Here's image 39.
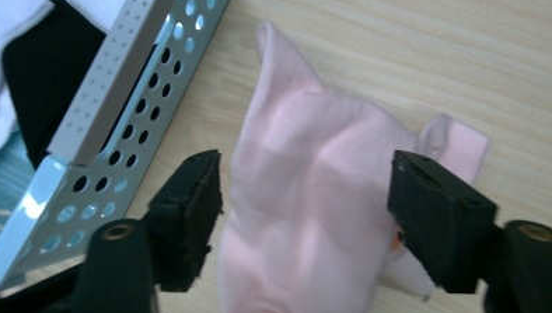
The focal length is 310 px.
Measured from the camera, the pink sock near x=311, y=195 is 16.8 centimetres away.
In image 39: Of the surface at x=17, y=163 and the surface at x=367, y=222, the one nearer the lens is the surface at x=367, y=222.
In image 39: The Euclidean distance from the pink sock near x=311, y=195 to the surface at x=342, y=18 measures 11.4 centimetres.
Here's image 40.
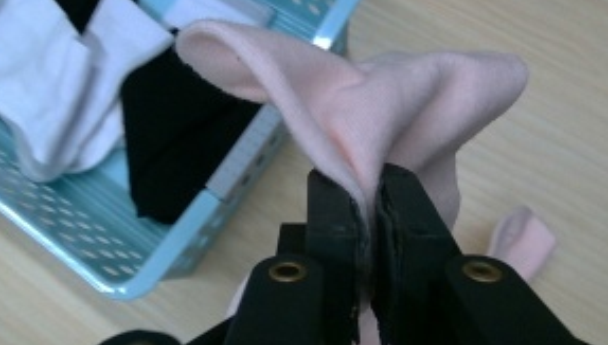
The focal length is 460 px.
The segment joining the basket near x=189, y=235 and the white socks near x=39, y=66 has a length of 19.3 centimetres.
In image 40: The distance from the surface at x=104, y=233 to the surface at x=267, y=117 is 13.4 centimetres.
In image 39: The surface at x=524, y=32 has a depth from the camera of 17.7 centimetres.
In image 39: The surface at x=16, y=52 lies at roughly 18.6 centimetres from the camera.
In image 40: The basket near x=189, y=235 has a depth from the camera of 21.6 centimetres.
